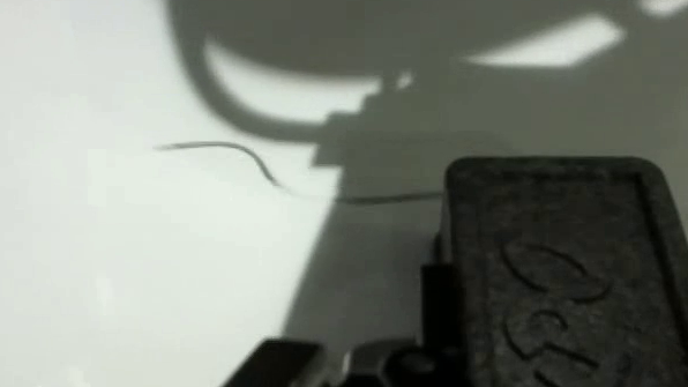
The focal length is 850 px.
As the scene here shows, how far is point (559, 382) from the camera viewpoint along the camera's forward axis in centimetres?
14.1

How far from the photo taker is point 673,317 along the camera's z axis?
151 millimetres

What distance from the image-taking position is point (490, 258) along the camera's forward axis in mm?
164

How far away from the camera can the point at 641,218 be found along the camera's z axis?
0.557 ft

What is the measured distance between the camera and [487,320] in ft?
0.502

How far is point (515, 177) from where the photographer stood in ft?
0.587

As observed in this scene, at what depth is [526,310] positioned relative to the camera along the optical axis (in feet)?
0.504

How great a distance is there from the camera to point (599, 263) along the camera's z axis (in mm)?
161

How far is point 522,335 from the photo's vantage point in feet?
0.489
